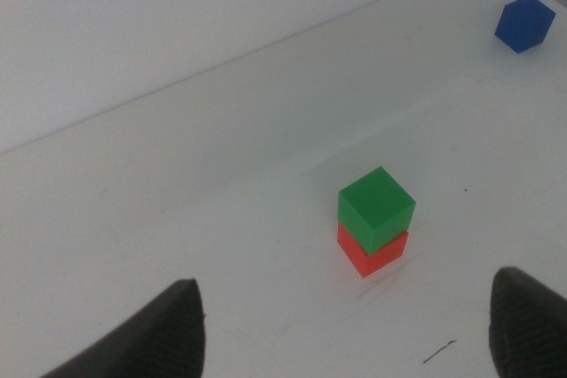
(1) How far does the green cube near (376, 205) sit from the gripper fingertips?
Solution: Distance is 11.6 inches.
